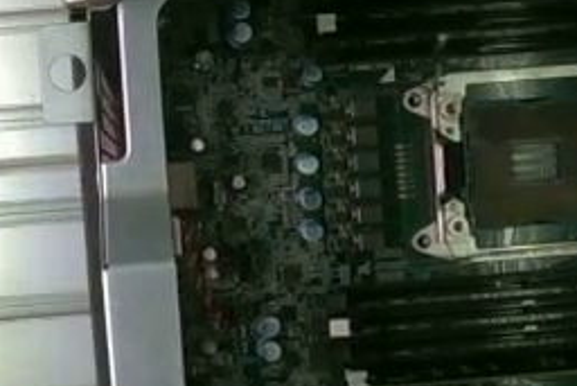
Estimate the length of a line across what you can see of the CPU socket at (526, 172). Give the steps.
Physical size ~ 7.3 cm
Opposite edges: (520, 70), (531, 253)
Size in the image = sqrt((531 - 520)**2 + (253 - 70)**2) = 183 px
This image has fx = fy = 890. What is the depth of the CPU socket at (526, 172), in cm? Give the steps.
Distance = focal length * physical size / size in the image = 890 * 7.3 / 183 = 35.5 cm
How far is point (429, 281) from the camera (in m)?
0.351
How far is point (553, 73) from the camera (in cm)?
35.1
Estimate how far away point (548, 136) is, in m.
0.351
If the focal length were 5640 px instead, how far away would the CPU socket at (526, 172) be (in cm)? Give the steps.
Distance = focal length * physical size / size in the image = 5640 * 7.3 / 183 = 225.0 cm
